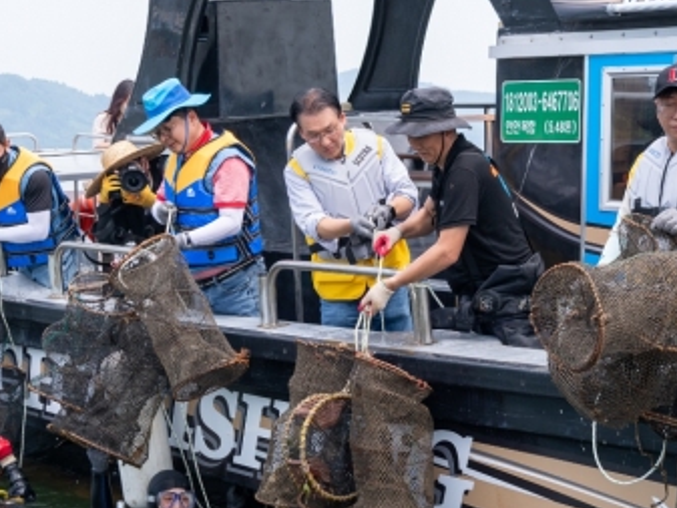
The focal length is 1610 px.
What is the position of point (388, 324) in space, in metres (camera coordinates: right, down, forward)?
(0.23, 0.33, 7.52)

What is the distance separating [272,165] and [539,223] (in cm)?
252

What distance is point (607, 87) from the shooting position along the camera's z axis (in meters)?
7.20

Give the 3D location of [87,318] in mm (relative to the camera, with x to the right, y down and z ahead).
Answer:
(-1229, 315, 7863)

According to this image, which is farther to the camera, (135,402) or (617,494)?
(135,402)

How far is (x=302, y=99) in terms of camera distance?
753 cm

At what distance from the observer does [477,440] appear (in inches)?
265

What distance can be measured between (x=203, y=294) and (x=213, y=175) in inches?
23.8

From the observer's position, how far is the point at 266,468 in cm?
699

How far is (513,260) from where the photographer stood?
698 cm

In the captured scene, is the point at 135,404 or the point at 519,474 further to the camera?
the point at 135,404

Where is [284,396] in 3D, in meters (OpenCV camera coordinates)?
(-0.26, 0.68, 7.68)

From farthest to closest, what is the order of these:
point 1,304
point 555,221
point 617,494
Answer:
point 1,304, point 555,221, point 617,494

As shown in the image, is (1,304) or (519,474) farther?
(1,304)

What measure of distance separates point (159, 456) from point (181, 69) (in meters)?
2.69

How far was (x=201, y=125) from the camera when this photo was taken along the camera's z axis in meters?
8.24

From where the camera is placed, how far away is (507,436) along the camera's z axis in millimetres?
6577

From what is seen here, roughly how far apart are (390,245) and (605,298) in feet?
6.17

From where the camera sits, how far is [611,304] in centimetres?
537

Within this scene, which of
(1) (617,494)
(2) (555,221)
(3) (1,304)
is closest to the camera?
(1) (617,494)

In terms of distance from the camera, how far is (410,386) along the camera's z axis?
670 cm

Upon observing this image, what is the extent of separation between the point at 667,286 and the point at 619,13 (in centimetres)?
206

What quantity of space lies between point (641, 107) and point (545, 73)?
59 centimetres
